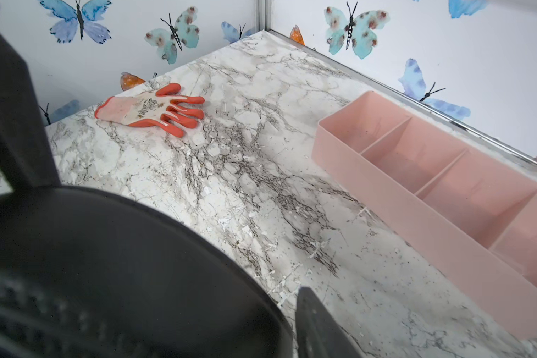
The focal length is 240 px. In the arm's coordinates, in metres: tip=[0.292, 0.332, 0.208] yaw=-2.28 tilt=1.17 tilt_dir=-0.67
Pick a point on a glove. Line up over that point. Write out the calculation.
Glove: at (149, 108)
Going straight down, the gripper lands at: (248, 354)
Offset right in the picture ≈ -0.188 m
Offset up in the picture ≈ 0.368 m
Picture right, in the arm's axes = (cos(yaw), sin(yaw)) = (cos(-2.28), sin(-2.28)) = (-0.651, -0.759)
Picture up, in the arm's axes = (-sin(yaw), cos(yaw)) = (0.759, -0.651)
Move = offset right × picture right + offset up × picture up = -0.188 × (-0.651, -0.759) + 0.368 × (0.759, -0.651) = (0.402, -0.097) m
New position = tip + move = (0.292, 0.332) + (0.402, -0.097) = (0.694, 0.235) m
Length of the move = √(0.402² + (-0.097)²) = 0.414 m
Already lined up (within 0.02 m)? 0.414 ≥ 0.02, so no
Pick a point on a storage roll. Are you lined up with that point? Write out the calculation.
Storage roll: at (389, 198)
Going straight down, the gripper lands at: (248, 354)
Offset right in the picture ≈ 0.175 m
Offset up in the picture ≈ 0.140 m
Picture right, in the arm's axes = (cos(yaw), sin(yaw)) = (cos(-2.28), sin(-2.28)) = (-0.651, -0.759)
Picture up, in the arm's axes = (-sin(yaw), cos(yaw)) = (0.759, -0.651)
Move = offset right × picture right + offset up × picture up = 0.175 × (-0.651, -0.759) + 0.140 × (0.759, -0.651) = (-0.008, -0.224) m
New position = tip + move = (0.292, 0.332) + (-0.008, -0.224) = (0.284, 0.108) m
Length of the move = √((-0.008)² + (-0.224)²) = 0.224 m
Lined up (within 0.02 m)? 0.224 ≥ 0.02, so no
